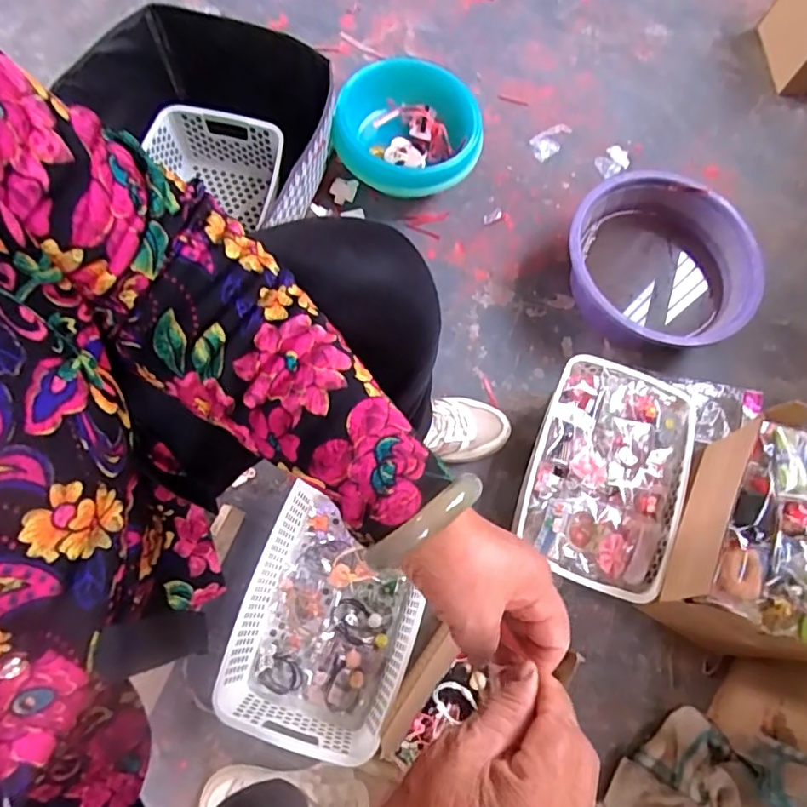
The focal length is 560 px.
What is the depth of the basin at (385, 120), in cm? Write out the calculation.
Edge pixels: (331, 130), (483, 130)
Real size ≈ 24.9 cm
Size in the image = 483 − 331 = 152 px
Depth = focal length × real size / size in the image = 560 × 24.9 / 152 = 91.7 cm
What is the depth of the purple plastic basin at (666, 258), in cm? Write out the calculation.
Edge pixels: (569, 258), (762, 258)
Real size ≈ 30.1 cm
Size in the image = 762 − 569 = 193 px
Depth = focal length × real size / size in the image = 560 × 30.1 / 193 = 87.3 cm
